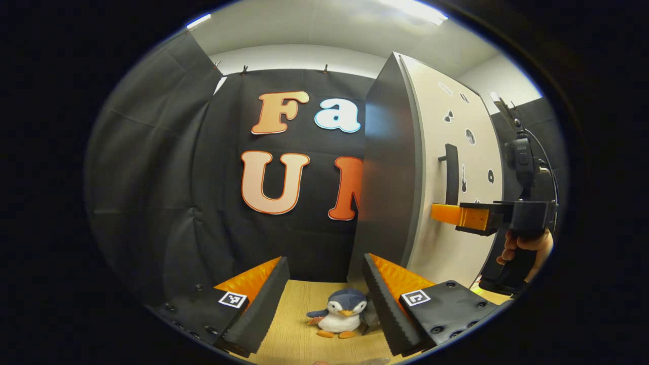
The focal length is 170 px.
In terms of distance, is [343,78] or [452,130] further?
[343,78]

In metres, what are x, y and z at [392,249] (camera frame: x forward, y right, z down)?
(0.274, 0.136, 0.144)

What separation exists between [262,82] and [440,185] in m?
1.029

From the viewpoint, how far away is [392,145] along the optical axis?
0.342 m

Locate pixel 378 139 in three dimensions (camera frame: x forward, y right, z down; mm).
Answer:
(434, 160, -150)

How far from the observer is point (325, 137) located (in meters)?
0.694

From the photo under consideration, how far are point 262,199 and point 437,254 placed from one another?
0.644 meters

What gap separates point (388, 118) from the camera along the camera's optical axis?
0.364 m

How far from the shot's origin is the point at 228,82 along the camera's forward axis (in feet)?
2.292

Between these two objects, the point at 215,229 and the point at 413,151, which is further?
the point at 215,229

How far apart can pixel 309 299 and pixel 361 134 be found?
2.758ft

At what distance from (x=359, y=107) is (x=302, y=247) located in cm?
81.1

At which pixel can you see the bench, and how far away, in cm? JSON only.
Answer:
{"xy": [299, 304], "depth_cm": 44.0}

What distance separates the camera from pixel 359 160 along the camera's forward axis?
0.655m

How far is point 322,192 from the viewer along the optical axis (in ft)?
2.151

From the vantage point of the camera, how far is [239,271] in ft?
2.192

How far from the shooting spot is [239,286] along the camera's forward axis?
0.078 meters

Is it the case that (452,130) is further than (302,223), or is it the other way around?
(302,223)

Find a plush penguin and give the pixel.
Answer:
(339, 314)
